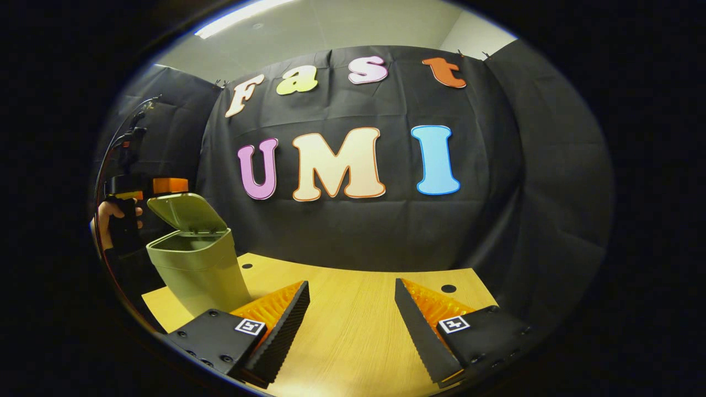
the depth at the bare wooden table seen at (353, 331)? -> I'd say 33.7 centimeters.
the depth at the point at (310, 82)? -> I'd say 67.3 centimeters.
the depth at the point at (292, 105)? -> I'd say 68.6 centimeters.
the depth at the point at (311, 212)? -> I'd say 73.2 centimeters.
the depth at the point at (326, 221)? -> I'd say 72.4 centimeters.
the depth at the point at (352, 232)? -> I'd say 70.8 centimeters.
